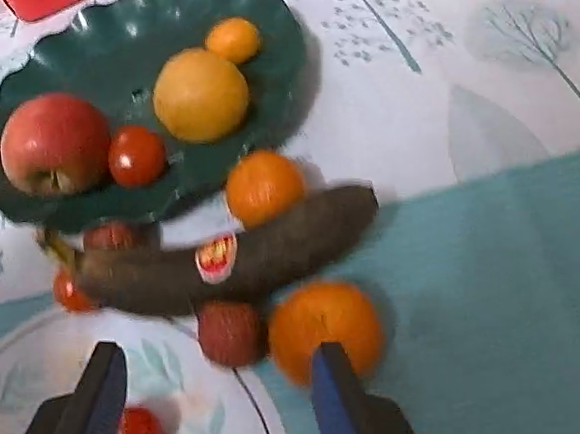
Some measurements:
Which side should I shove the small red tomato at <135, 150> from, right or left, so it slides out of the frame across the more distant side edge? left
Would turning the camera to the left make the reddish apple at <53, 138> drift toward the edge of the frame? no
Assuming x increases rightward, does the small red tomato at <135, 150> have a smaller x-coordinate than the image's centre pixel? yes
